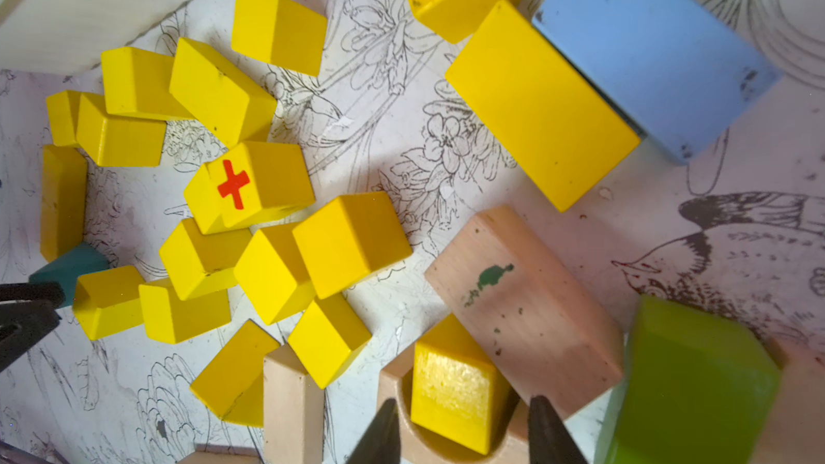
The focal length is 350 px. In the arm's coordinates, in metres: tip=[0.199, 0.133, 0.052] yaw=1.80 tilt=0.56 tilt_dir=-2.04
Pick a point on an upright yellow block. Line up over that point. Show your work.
Upright yellow block: at (454, 383)
Spot straight below the gripper: (489, 385)
Gap right in the picture ~ -0.012 m
Gap up in the picture ~ -0.002 m
Picture right, in the arm's axes = (cos(yaw), sin(yaw)) = (cos(1.80), sin(1.80)) = (-0.227, 0.974)
Picture up, in the arm's axes = (-sin(yaw), cos(yaw)) = (-0.974, -0.227)
Move = gap right * picture right + gap up * picture up = -0.012 * (-0.227, 0.974) + (-0.002) * (-0.974, -0.227) = (0.005, -0.011) m
New position = tip + move = (0.199, 0.133) + (0.005, -0.011) = (0.204, 0.122) m
Distance to move = sqrt(0.005**2 + (-0.011)**2) = 0.012 m
Already lined up (within 0.02 m)? 0.012 < 0.02, so yes
